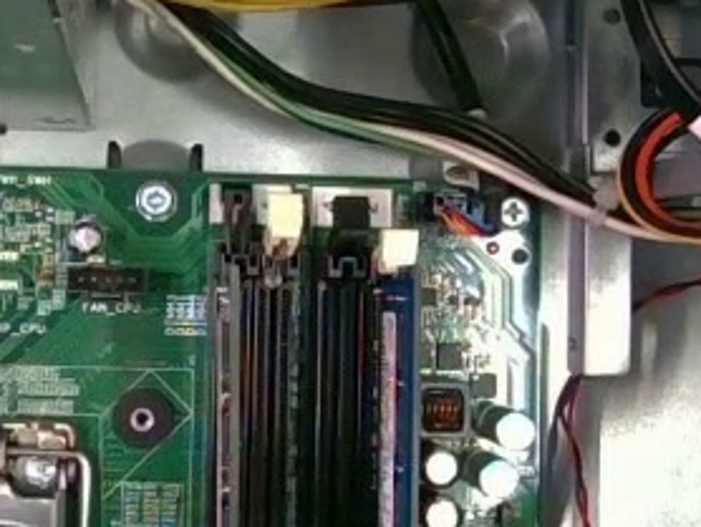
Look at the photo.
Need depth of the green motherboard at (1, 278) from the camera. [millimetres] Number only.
190
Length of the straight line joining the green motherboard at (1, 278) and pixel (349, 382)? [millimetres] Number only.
71
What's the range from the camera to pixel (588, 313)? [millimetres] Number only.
222
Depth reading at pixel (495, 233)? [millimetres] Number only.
208
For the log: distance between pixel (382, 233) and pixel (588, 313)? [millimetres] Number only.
58
